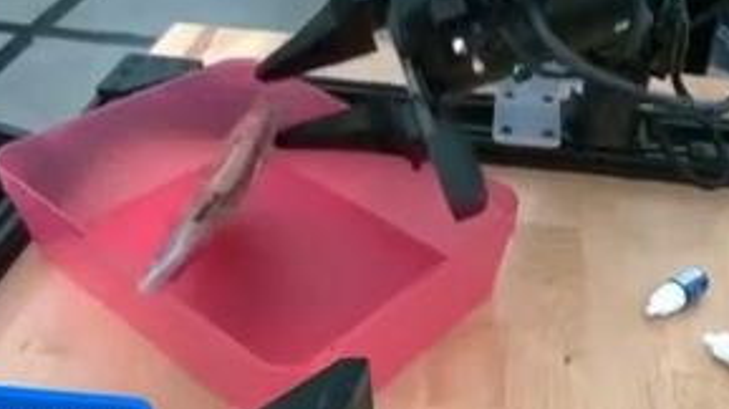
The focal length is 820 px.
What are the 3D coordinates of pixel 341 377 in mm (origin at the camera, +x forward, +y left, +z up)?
(99, 2, -21)

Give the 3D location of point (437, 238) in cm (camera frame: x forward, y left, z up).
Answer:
(51.2, -4.7, -2.1)

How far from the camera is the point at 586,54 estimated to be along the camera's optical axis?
16.53 inches

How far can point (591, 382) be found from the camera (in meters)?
0.431

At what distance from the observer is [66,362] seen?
0.457 m

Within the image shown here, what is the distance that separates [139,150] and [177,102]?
0.042 m

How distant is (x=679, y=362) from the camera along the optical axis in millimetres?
440

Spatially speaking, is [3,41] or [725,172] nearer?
[725,172]

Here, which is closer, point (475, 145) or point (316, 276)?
point (316, 276)

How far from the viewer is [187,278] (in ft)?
1.639

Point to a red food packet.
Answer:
(208, 200)

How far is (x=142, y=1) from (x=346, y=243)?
8.059 feet

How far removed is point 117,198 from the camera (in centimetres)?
54.7

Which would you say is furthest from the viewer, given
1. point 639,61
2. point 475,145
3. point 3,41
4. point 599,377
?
point 3,41

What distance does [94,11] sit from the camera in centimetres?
272.6

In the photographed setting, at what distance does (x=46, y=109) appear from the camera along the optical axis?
2.251m

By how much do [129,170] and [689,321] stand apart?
366mm

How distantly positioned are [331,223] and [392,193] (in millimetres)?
44

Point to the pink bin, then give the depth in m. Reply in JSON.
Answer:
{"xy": [346, 296], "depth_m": 0.485}
